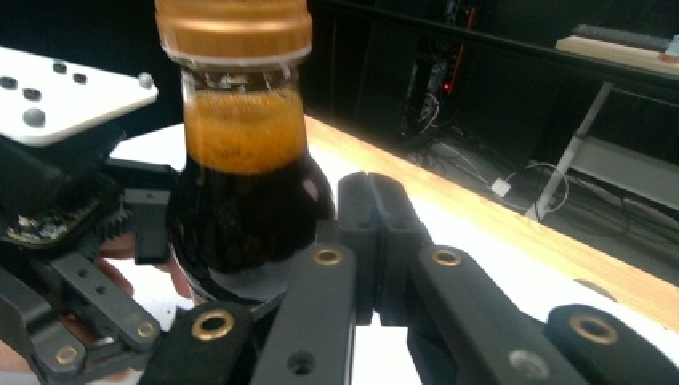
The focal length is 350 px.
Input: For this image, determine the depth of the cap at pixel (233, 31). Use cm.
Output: 8.1 centimeters or so.
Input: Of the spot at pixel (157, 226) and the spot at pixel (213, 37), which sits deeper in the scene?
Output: My answer is the spot at pixel (157, 226).
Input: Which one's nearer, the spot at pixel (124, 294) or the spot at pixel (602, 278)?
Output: The nearer one is the spot at pixel (124, 294).
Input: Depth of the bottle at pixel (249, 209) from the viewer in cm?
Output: 10.7 centimeters or so.
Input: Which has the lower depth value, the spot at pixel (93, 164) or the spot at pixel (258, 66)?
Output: The closer one is the spot at pixel (258, 66).
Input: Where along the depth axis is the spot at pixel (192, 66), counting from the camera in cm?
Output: It's about 8.8 centimeters away.
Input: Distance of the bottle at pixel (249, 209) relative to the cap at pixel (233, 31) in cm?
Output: Around 5.0 centimeters, point to point.
